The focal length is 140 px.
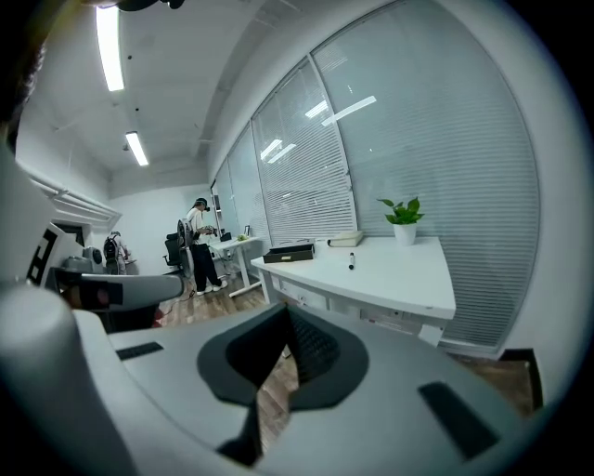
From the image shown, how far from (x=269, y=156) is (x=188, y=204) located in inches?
137.71

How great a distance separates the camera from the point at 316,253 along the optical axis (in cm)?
70.1

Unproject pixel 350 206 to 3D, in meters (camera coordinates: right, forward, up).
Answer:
(0.405, 0.882, 0.202)

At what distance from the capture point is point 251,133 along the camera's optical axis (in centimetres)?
156.4

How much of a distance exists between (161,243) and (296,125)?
14.045ft

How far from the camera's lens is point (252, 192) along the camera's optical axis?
1.863m

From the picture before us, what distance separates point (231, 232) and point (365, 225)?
286.0 cm

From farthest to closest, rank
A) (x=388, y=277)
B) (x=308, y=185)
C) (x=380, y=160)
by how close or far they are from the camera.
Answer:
(x=308, y=185) → (x=380, y=160) → (x=388, y=277)

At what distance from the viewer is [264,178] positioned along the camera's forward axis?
1.579 meters

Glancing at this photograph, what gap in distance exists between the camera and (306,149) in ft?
3.380

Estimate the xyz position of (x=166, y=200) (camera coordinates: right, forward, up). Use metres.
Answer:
(-3.513, 3.150, 1.044)

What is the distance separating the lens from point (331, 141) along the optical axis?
0.852 meters

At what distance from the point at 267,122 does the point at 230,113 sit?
138.9cm

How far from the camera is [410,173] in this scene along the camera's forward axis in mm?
558

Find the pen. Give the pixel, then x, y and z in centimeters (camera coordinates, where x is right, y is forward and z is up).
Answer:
(352,261), at (21.4, 45.4, -8.5)

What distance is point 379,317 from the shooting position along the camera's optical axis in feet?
2.784

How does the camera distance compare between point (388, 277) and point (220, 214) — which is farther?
point (220, 214)

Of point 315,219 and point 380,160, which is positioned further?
point 315,219
